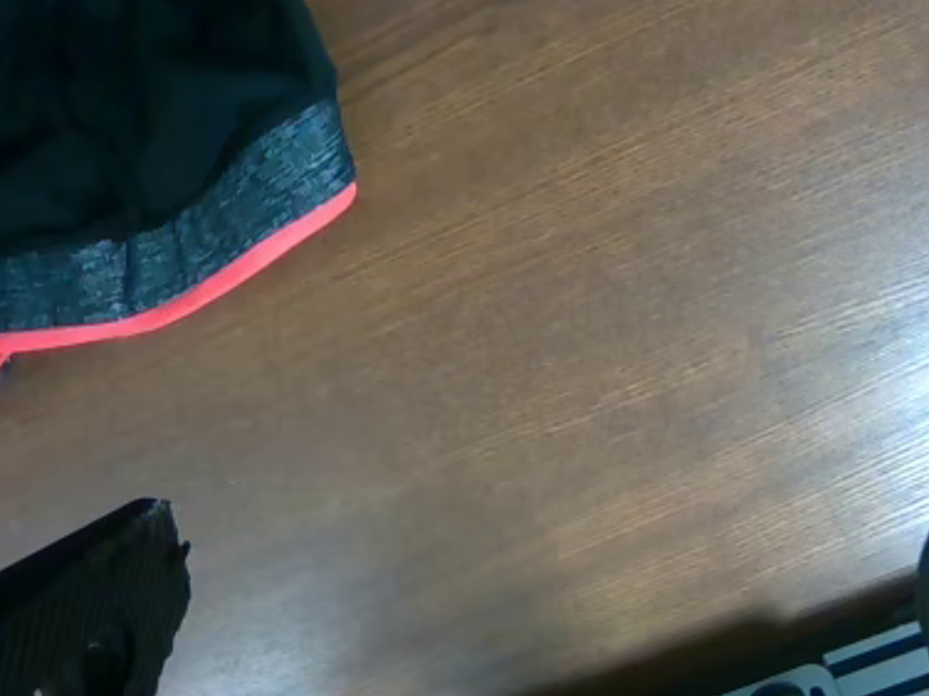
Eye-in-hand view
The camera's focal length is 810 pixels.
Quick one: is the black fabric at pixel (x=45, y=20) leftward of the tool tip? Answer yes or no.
Yes
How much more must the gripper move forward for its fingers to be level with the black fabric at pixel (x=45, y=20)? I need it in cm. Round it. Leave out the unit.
30
